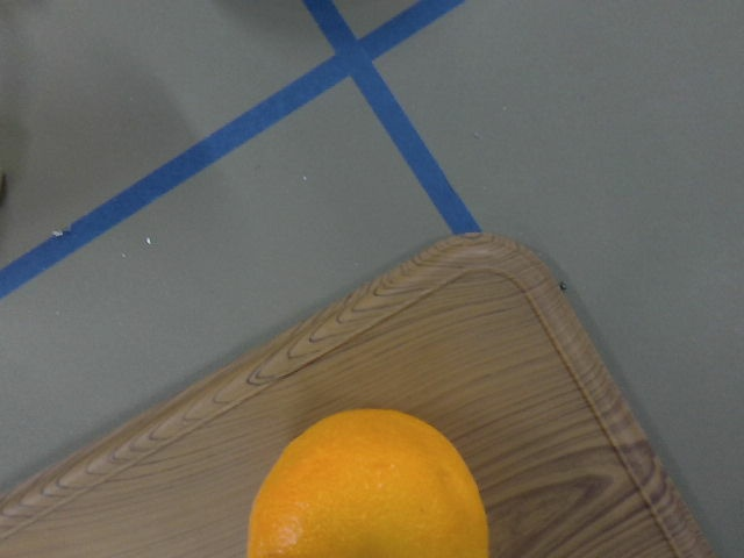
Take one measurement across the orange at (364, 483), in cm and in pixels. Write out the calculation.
True size ≈ 6.6 cm
Endpoints: (262, 483), (477, 483)
Apparent size = 477 - 262 = 215 px
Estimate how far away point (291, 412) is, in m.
0.198
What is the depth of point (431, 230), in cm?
21.1
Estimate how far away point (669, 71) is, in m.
0.211
